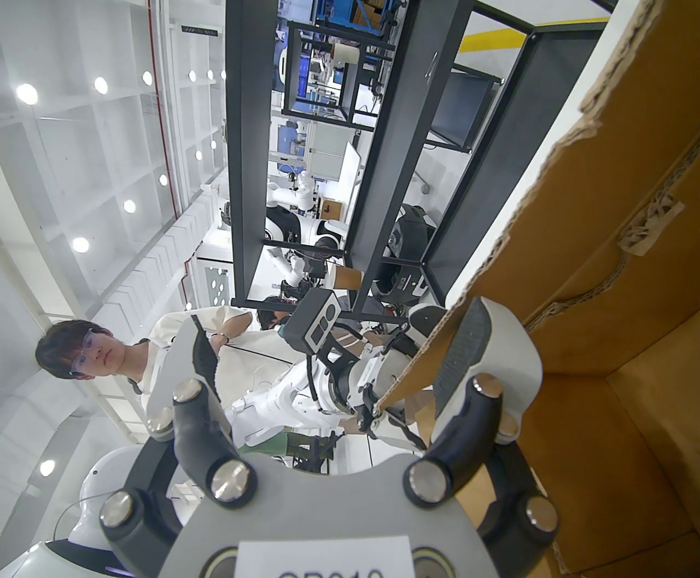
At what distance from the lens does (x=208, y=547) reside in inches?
1.87

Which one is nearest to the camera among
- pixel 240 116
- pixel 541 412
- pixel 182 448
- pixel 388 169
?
pixel 182 448

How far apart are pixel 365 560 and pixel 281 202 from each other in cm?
143.4

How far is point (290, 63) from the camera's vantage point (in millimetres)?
1019

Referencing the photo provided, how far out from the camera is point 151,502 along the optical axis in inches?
2.43

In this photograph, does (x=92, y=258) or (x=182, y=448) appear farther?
(x=92, y=258)

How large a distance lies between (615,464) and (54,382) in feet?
14.231

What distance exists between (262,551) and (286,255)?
5.055 ft

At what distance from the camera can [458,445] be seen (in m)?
0.062

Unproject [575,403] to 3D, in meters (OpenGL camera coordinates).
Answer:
(0.200, -0.101, -0.218)

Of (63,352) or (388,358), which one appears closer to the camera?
(388,358)

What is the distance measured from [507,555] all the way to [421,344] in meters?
0.215

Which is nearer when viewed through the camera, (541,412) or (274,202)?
(541,412)

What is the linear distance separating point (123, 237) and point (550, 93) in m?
5.174

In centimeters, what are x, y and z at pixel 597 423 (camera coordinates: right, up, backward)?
(21.2, -11.6, -20.7)

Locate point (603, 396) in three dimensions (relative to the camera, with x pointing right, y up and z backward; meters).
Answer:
(0.239, -0.102, -0.228)

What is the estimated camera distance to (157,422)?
2.89 inches

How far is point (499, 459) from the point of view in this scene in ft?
0.241

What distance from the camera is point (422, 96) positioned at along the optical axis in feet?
1.421

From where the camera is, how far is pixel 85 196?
3.242 m

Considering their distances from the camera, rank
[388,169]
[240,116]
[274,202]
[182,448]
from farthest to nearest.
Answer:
[274,202] → [388,169] → [240,116] → [182,448]

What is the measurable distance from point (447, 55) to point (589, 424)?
495mm

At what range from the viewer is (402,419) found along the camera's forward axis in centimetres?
24.6
